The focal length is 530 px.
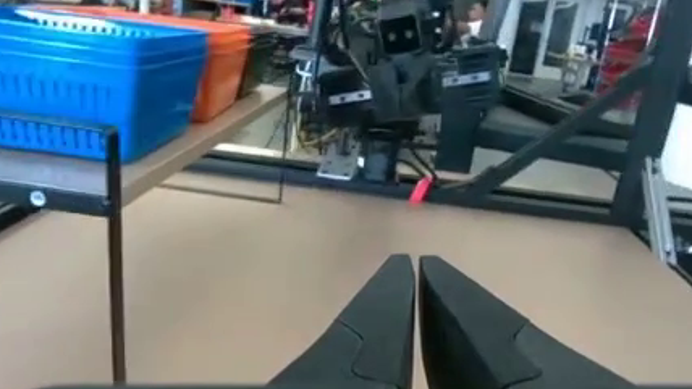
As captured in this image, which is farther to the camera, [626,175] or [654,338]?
[626,175]

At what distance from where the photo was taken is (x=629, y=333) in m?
0.514

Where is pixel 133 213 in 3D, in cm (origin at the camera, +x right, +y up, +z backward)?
(-24.8, -2.3, -62.3)

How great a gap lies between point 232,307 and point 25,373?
0.160 meters

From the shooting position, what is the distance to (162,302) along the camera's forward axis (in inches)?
18.07

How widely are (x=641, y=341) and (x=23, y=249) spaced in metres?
0.605

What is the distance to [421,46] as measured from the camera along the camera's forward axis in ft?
1.819

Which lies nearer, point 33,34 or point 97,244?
point 33,34

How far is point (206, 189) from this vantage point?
2.408 ft

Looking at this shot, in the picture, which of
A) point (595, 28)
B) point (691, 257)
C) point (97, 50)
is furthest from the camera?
point (595, 28)

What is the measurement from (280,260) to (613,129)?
529 millimetres

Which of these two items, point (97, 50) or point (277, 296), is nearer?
point (97, 50)

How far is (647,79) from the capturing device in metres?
0.706

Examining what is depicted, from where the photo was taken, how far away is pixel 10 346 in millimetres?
380

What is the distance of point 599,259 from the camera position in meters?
0.682

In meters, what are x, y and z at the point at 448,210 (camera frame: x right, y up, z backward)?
(0.155, -0.024, -0.783)

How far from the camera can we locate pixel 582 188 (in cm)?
85.0

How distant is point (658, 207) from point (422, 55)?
1.426 ft

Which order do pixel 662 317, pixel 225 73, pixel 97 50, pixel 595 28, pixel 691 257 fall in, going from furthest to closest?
pixel 595 28 > pixel 691 257 > pixel 662 317 > pixel 225 73 > pixel 97 50

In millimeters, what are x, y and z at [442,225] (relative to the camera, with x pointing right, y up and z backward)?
(135, -43, -730)

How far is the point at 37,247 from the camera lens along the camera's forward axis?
51.4cm

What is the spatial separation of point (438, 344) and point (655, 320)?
57.2cm

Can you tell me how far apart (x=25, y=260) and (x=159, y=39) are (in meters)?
0.303
